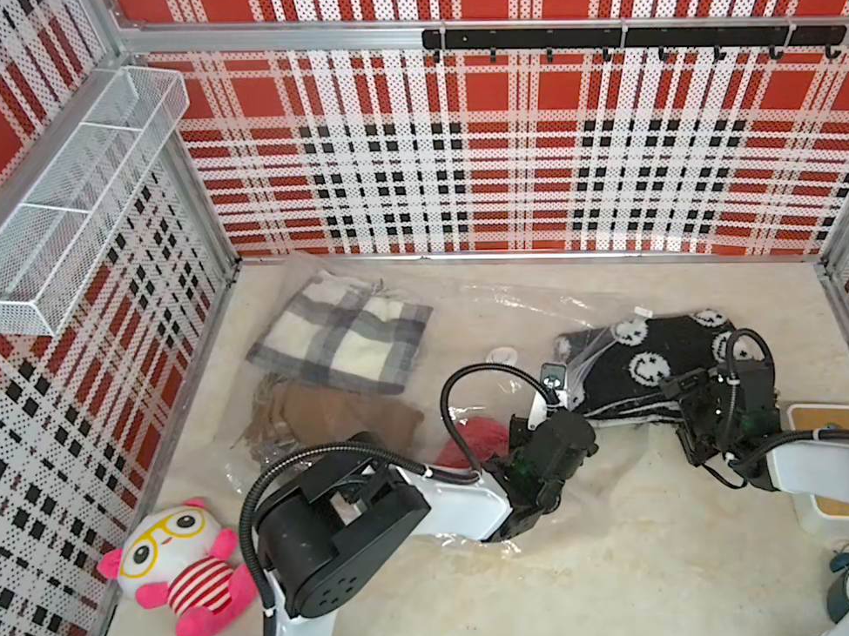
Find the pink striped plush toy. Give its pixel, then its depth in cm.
(177, 559), 79.0 cm
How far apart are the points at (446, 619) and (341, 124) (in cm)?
77.4
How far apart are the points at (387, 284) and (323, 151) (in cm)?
25.2
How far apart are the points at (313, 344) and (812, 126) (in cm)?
89.9
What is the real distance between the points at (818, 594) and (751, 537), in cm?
10.4
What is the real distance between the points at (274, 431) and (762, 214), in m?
0.945
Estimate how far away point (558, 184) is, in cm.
117.0
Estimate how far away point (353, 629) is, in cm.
82.5
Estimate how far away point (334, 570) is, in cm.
48.2
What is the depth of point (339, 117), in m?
1.041
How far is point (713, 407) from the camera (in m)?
0.869
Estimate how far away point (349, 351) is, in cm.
102.9
